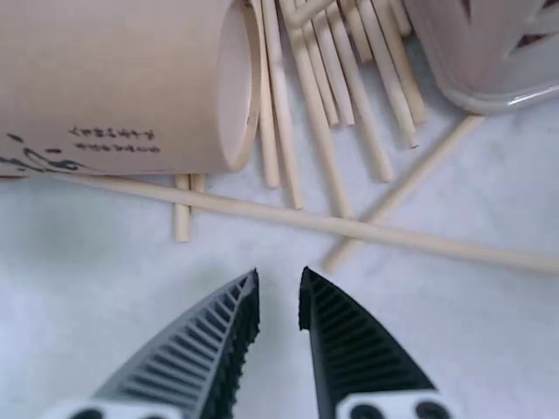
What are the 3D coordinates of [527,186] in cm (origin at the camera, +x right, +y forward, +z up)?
(10.8, 16.8, 0.8)

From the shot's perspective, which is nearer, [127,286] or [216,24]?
[216,24]

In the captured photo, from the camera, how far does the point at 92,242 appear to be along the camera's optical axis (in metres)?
0.187

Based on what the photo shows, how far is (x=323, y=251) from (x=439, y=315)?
0.180 ft

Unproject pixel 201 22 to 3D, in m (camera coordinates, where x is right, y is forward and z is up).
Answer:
(-0.019, 0.109, 0.050)

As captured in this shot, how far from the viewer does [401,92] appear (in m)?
0.174

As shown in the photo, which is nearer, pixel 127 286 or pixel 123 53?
pixel 123 53

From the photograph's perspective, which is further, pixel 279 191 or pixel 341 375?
pixel 279 191

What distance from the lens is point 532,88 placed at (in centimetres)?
16.7

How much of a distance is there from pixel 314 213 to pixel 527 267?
0.294 feet

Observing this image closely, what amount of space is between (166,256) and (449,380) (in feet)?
0.433

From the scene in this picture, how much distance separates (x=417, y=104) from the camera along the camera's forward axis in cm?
17.2

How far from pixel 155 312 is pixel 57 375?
0.178ft

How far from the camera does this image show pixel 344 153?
0.593 ft

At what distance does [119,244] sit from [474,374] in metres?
0.164

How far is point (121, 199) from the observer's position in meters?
0.186

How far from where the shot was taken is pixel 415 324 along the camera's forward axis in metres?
0.169

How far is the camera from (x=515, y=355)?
0.536ft

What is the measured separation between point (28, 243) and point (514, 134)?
225mm

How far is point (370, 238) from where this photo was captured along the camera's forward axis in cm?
16.9

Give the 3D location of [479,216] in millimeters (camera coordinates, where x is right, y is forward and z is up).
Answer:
(89, 170, -5)
